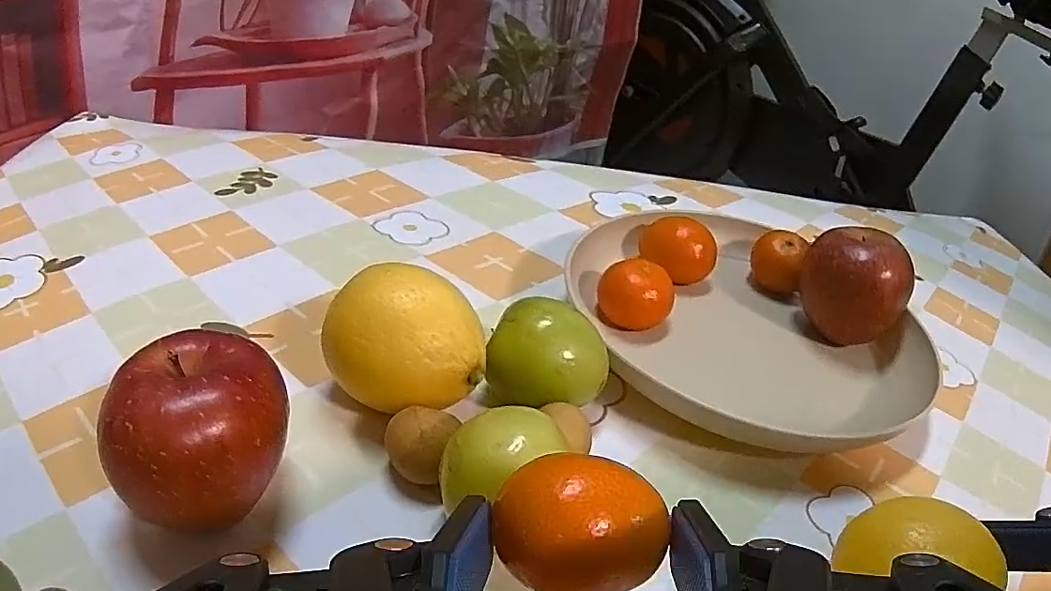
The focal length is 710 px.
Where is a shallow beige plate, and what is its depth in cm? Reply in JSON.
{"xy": [739, 363], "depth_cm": 33.2}
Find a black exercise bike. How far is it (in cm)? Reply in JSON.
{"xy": [693, 118], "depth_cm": 139.4}
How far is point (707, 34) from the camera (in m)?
1.285
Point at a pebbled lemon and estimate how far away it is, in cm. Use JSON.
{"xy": [401, 338], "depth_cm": 23.7}
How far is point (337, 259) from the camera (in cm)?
35.0
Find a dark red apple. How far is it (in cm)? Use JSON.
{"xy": [192, 427], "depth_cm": 17.3}
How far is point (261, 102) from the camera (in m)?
0.804
